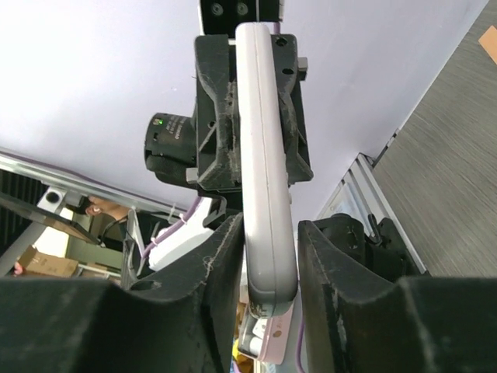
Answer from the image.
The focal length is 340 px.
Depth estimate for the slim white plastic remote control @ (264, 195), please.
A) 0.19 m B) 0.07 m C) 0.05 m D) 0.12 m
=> D
